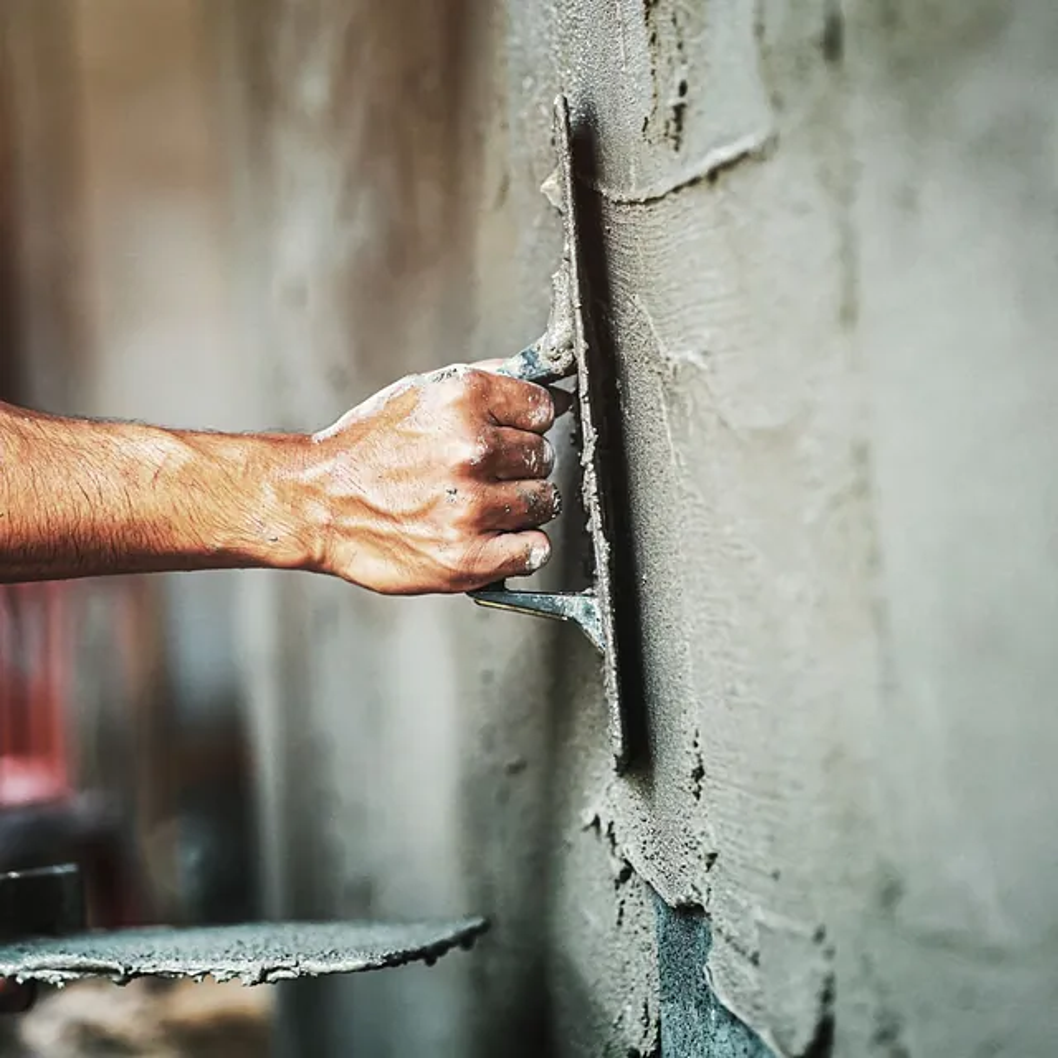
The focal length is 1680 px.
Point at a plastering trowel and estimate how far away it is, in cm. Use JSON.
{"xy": [561, 364], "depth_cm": 72.7}
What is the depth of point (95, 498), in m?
0.776
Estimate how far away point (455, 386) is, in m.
0.731
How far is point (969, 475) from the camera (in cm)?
54.8
